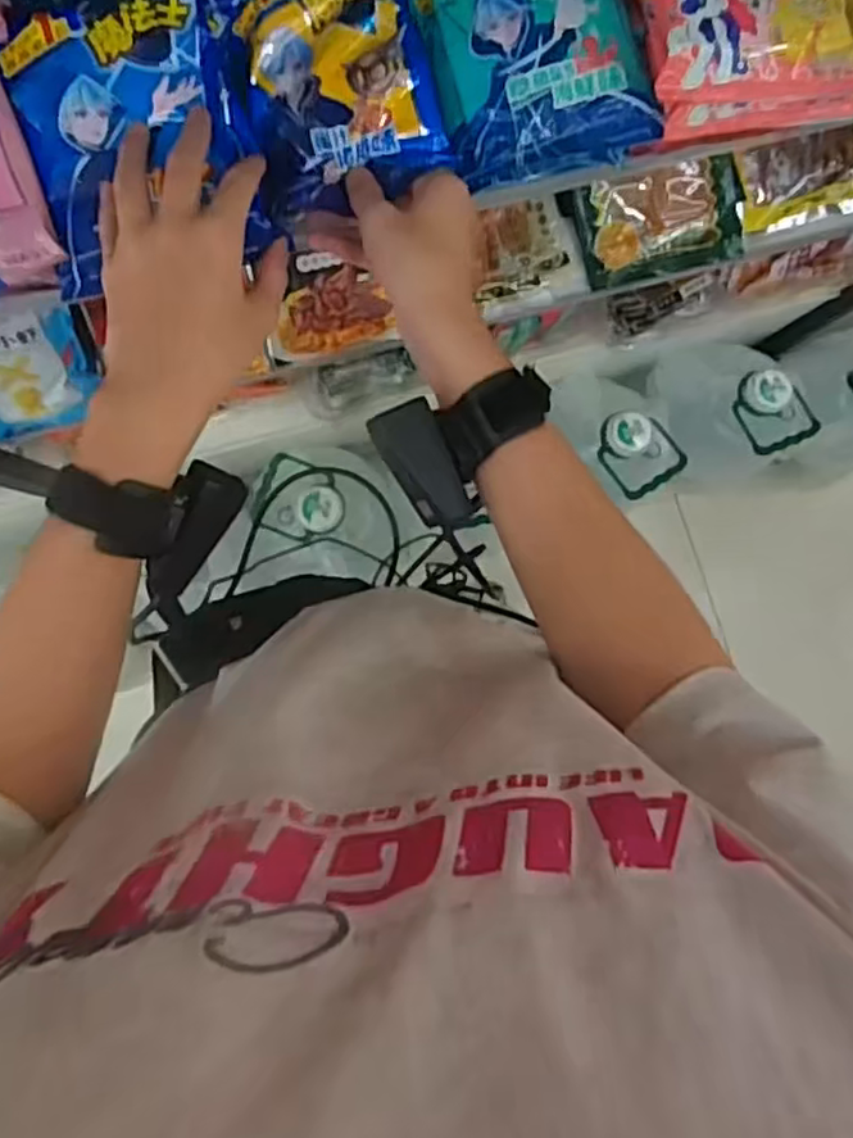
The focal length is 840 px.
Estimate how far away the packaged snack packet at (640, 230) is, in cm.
90.1
